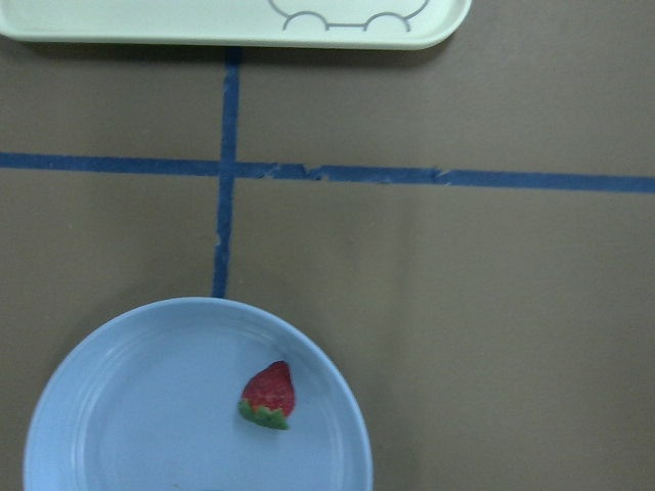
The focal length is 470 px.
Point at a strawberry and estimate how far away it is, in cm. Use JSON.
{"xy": [267, 403], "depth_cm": 27.9}
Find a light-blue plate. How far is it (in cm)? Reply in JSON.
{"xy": [137, 413], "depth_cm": 29.2}
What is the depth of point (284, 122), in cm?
29.6
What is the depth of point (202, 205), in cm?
29.7
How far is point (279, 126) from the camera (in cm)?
29.6
